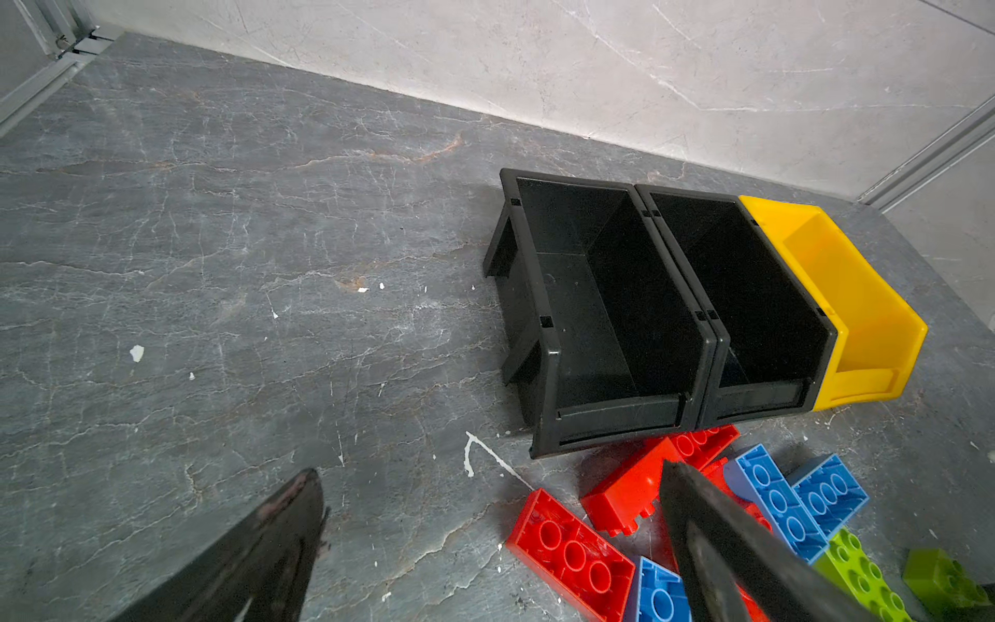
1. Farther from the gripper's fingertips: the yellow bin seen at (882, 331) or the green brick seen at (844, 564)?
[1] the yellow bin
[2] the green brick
1
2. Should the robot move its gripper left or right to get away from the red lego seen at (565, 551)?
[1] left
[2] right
1
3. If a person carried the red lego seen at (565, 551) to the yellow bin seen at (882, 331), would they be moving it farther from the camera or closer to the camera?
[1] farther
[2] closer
1
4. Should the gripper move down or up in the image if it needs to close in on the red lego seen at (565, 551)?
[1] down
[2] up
1
